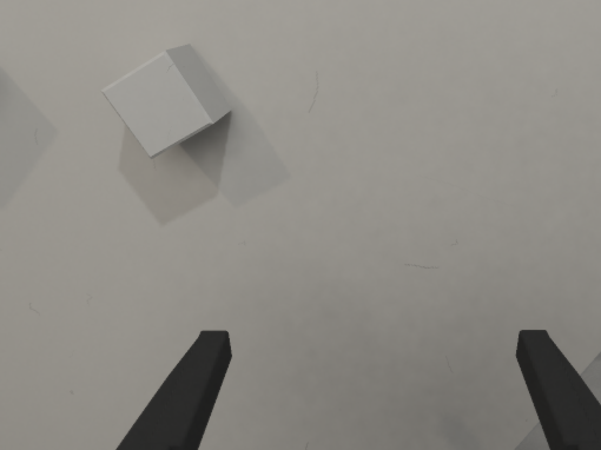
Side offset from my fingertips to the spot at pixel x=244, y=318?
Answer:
0.056 m to the left.
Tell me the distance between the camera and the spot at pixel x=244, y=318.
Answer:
0.235 m.
